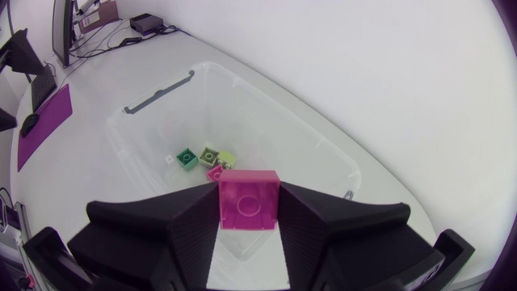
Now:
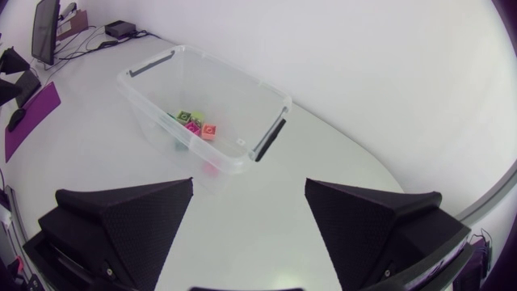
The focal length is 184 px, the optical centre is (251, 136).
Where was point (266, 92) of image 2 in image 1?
[326, 156]
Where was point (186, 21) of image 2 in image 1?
[219, 18]
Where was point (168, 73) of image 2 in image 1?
[186, 101]
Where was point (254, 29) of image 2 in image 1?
[306, 36]
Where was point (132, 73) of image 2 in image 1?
[129, 111]
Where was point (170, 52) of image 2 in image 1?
[188, 72]
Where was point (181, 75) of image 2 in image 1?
[205, 102]
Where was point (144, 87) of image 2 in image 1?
[152, 124]
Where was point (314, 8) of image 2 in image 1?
[386, 19]
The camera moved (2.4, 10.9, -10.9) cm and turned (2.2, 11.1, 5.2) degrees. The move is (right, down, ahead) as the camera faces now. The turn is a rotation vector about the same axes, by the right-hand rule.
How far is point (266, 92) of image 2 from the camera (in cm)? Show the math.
Same point in image 1: (326, 156)
Lens distortion: small
With the camera's turn undone = (326, 156) rotated by (-2.2, -11.1, -5.2) degrees = (289, 157)
Shift in y = 157 - 92 = 65 px
Pixels from centre = 157 - 136 = 21 px
Depth = (focal length · move down - pixels from centre · move ahead) / shift = (184 · 10.9 - 21 · (-10.9)) / 65 = (2005.6 - (-228.9)) / 65 = 2234.5 / 65 = 34.4 cm
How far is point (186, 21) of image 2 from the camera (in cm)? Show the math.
Same point in image 1: (219, 18)
Lens distortion: too large to triangulate
Depth ≈ 63.5 cm
